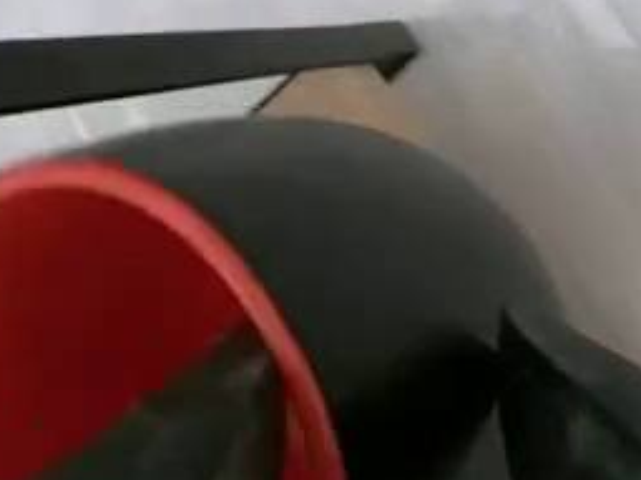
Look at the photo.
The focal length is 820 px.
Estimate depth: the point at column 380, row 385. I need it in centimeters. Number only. 9.2
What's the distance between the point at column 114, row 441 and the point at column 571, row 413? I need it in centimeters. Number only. 4.6
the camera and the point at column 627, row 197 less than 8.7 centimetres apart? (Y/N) N
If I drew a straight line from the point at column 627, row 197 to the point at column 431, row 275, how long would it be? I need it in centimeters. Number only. 12.4
